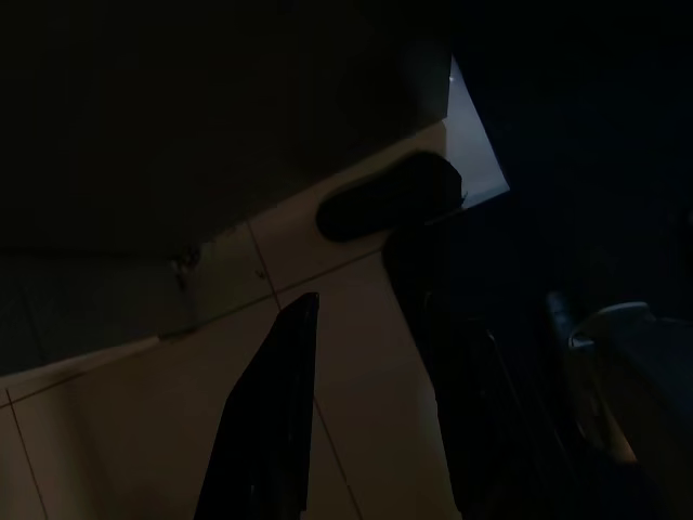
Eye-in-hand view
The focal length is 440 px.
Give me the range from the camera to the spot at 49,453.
33.9 in from the camera.
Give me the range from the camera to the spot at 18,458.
34.5 in from the camera.
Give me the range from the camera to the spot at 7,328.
18.8 in from the camera.
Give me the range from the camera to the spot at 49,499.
33.8 in from the camera.
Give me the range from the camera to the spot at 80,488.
33.4 in from the camera.
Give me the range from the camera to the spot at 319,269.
27.8 in from the camera.
